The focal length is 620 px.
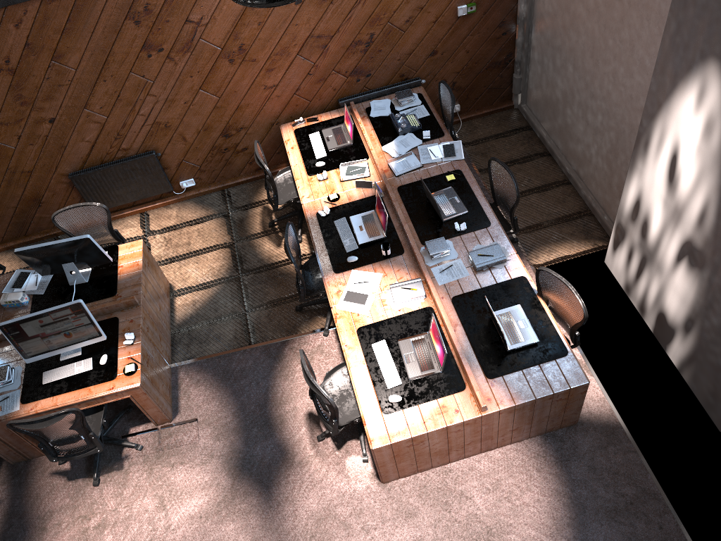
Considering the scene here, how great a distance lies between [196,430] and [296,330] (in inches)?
53.1

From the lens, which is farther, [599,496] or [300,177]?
[300,177]

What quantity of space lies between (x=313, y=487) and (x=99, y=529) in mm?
1859

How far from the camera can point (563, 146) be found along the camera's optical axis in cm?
711

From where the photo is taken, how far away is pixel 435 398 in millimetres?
4827

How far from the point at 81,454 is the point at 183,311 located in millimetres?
1851

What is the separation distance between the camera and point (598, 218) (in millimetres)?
6635

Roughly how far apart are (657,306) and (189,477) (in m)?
4.34

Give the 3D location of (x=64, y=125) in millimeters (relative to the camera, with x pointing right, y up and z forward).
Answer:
(-3178, 1553, 6702)

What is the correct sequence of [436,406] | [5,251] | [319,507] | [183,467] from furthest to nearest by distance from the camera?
[5,251], [183,467], [319,507], [436,406]

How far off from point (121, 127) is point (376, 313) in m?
3.70

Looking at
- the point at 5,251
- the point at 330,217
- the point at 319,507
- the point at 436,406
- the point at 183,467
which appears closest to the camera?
the point at 436,406

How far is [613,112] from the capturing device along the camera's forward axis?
583cm

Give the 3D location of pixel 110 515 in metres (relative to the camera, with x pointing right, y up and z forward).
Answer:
(-2.15, -2.11, 5.37)

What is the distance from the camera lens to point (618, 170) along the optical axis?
19.8ft

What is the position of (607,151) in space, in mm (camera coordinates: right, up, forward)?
(2433, 1177, 6156)

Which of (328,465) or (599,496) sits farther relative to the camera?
(328,465)

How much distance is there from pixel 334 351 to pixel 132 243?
7.72 ft

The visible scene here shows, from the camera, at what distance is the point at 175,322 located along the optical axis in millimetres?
6601

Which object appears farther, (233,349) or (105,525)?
(233,349)

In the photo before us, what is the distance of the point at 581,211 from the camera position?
6.77 m

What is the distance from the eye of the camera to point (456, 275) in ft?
18.2

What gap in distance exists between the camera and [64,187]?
287 inches
